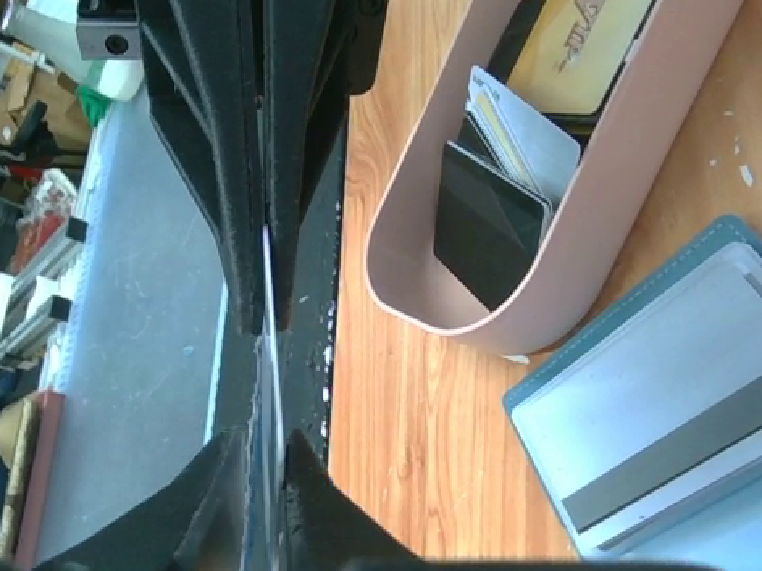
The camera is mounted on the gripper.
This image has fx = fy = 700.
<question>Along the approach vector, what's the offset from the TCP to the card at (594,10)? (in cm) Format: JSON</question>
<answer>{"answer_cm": 19.4}</answer>
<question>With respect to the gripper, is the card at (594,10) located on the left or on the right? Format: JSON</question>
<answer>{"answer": "right"}</answer>
